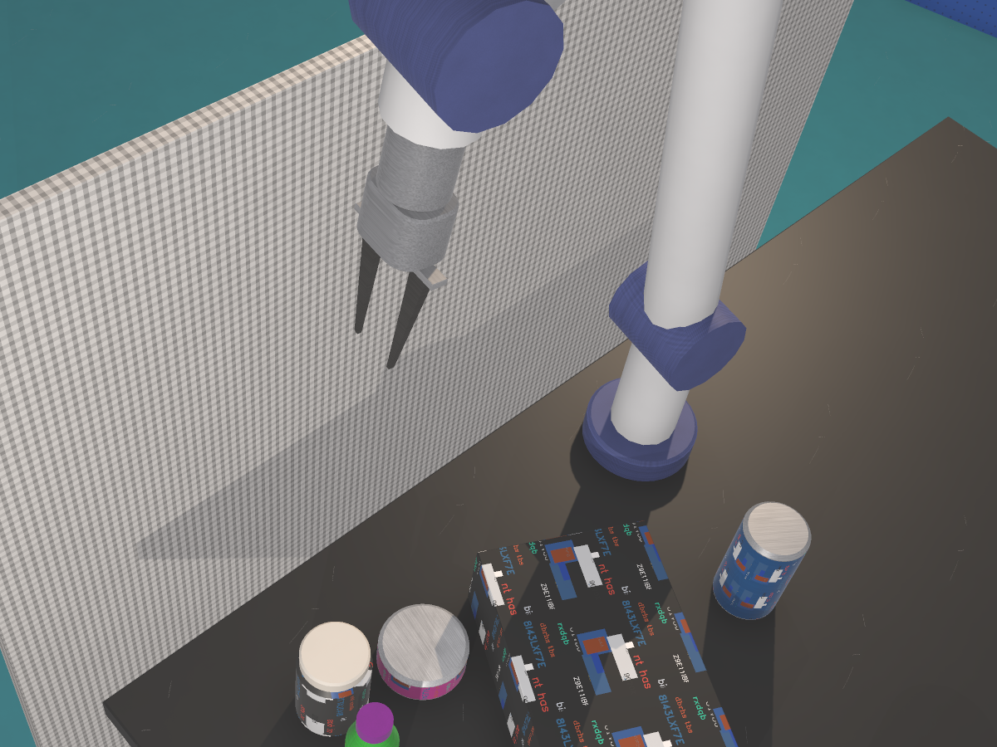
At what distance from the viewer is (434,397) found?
176.3 cm

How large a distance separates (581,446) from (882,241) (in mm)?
542

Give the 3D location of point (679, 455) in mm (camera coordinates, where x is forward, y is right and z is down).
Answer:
(1388, 191, 86)

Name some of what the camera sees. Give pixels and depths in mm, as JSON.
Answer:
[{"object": "can", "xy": [422, 651], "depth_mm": 1208}]

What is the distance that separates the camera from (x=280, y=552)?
173.3 cm

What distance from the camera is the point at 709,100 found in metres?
0.996

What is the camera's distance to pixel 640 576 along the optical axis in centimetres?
122.9

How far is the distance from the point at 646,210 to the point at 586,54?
0.428 metres

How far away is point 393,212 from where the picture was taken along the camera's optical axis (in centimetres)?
87.9

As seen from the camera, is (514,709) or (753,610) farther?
(753,610)

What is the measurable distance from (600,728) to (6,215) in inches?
25.31

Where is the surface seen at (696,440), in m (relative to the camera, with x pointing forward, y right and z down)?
(1.447, 0.218, 0.074)

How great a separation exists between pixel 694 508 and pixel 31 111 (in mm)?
1739

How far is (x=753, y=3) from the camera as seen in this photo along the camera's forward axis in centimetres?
91.7

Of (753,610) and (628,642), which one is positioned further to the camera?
(753,610)

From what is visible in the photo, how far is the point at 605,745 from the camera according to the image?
1120 millimetres

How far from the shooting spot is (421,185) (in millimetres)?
860

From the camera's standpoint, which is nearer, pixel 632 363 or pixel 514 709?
pixel 514 709
